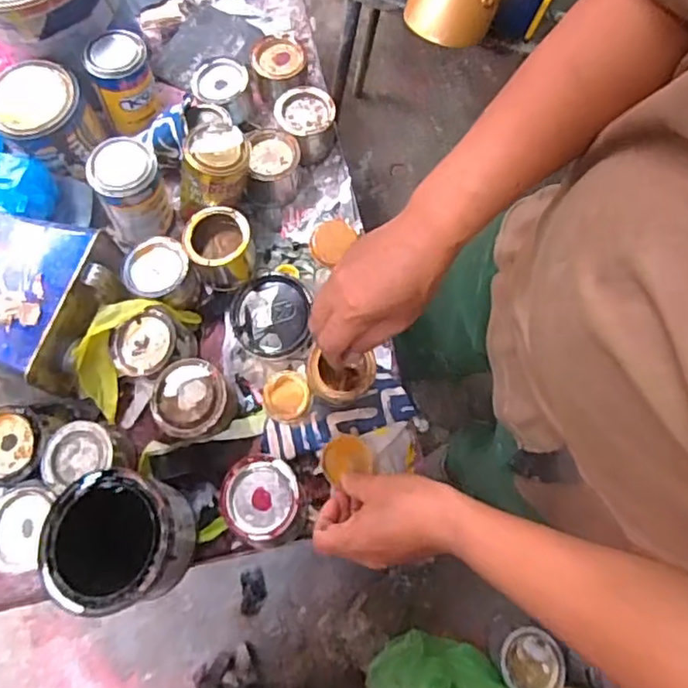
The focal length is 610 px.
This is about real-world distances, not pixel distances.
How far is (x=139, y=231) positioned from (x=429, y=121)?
1.004 m

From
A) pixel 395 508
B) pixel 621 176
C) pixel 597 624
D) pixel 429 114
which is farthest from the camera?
pixel 429 114

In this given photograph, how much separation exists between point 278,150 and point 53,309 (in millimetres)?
302

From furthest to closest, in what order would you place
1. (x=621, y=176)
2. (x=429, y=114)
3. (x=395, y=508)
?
(x=429, y=114)
(x=395, y=508)
(x=621, y=176)

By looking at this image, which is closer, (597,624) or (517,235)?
(597,624)

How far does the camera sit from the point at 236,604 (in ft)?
4.096

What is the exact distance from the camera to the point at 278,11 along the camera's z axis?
0.792 metres

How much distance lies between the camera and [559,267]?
0.424m

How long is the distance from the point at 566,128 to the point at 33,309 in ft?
1.643

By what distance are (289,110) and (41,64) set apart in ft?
0.954

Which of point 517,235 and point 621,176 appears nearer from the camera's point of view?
point 621,176

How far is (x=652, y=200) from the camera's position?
0.344 metres

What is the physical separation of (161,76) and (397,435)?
0.549 m

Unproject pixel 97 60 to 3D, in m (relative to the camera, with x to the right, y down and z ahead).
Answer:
(-0.286, -0.328, 0.632)

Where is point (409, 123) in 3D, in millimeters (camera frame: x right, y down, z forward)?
(169, -577, 1485)

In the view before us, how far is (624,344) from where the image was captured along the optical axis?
365 millimetres

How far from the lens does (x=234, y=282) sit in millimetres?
696

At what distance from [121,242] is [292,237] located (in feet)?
0.683

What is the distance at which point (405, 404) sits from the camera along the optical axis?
0.695m

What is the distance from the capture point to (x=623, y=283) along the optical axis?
364mm

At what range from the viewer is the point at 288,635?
1256mm

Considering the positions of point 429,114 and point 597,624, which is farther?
point 429,114

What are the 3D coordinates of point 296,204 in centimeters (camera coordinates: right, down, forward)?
(-6.0, -18.0, 73.7)
